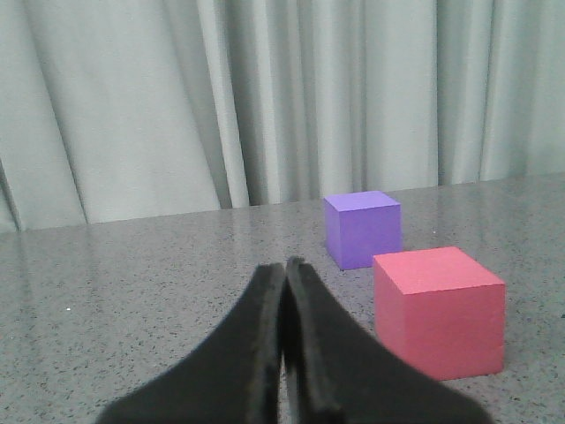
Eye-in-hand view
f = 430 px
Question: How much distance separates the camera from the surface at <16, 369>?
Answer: 0.306 m.

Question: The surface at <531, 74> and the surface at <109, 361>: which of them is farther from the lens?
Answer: The surface at <531, 74>.

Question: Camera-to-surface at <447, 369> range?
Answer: 0.257 m.

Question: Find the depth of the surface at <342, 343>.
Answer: 0.073 m.

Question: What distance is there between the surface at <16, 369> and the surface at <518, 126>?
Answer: 0.742 m.

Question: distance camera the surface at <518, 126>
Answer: 0.715 m.

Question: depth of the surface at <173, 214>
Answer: 0.667 m.

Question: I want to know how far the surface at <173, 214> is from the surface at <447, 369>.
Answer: 0.494 m.

